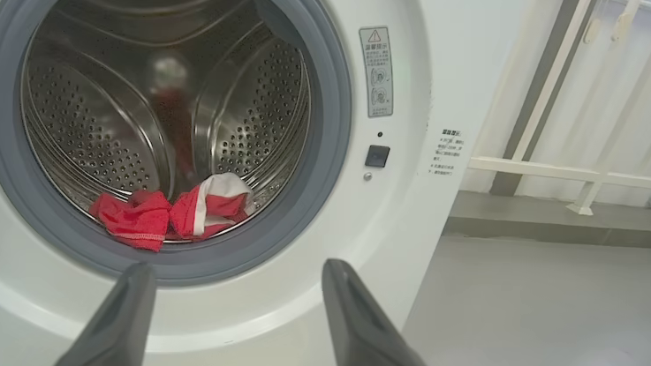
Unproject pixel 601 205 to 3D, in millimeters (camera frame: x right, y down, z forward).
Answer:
(1076, 96, 1884)

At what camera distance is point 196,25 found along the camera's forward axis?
2.125 feet

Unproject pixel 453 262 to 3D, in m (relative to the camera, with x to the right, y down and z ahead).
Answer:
(0.376, 0.242, 1.354)

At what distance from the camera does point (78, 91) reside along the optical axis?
2.021 feet

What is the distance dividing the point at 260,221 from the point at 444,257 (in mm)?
1007

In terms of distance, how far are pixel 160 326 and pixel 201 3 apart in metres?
0.471

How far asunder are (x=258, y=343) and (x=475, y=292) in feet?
2.875

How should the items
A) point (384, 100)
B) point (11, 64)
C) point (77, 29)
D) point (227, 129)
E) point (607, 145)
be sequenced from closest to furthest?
point (11, 64) → point (384, 100) → point (77, 29) → point (227, 129) → point (607, 145)

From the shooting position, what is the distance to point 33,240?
355 mm

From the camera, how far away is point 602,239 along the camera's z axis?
1697 millimetres

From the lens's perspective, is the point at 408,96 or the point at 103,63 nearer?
the point at 408,96

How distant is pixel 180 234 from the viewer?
0.475 m

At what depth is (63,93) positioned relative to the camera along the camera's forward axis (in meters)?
0.600

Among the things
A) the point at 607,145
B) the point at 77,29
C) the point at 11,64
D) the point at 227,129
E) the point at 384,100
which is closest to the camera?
the point at 11,64

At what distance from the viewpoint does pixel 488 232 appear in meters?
1.618

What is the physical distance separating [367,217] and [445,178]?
86 millimetres

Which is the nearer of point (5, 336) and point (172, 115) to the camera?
point (5, 336)

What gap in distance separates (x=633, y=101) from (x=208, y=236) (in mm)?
1712

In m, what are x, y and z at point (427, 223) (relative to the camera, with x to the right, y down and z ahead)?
(0.106, 0.045, 0.477)

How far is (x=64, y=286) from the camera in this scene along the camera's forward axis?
0.384 meters

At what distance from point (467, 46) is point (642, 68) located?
158.0 cm

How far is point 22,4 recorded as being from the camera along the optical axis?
28.2 centimetres

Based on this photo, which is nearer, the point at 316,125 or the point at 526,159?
the point at 316,125
